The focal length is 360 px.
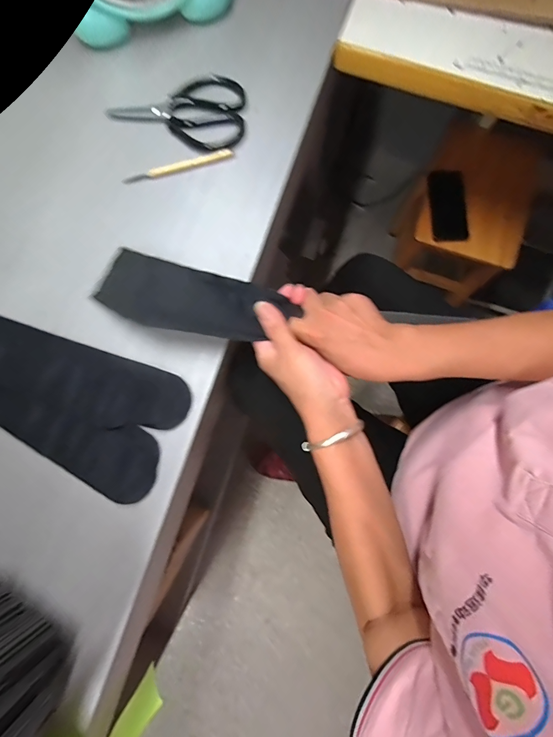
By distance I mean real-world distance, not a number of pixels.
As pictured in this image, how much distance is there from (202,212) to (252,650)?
113.3cm

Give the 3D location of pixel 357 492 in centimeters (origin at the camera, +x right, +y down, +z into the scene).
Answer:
(7.7, 11.7, 33.7)

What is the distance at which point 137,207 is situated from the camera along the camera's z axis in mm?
473

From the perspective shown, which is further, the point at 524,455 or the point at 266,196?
the point at 266,196

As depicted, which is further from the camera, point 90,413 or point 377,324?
point 90,413

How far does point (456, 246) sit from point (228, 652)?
120.9 centimetres

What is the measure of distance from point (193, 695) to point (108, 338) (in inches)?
43.12

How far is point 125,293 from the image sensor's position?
400mm

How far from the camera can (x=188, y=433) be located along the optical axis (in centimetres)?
41.2

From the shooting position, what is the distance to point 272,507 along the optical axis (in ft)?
3.583

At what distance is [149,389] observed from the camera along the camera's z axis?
0.413 meters

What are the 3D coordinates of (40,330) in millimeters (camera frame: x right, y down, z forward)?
(-284, -45, 427)

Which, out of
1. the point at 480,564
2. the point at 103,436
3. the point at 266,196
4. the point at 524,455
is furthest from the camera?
the point at 266,196

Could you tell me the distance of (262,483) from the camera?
3.624 ft

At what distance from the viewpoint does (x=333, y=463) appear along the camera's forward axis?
33.6cm

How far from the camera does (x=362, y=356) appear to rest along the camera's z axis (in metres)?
0.351

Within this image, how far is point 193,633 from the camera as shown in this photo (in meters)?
1.009

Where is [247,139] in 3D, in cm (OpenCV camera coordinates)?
(-3.8, -30.3, 47.1)

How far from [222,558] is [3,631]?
2.623 ft

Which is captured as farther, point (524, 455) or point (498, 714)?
point (524, 455)

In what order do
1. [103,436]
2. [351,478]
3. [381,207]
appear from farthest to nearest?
[381,207]
[103,436]
[351,478]

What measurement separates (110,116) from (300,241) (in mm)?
624

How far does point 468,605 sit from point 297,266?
37.43 inches
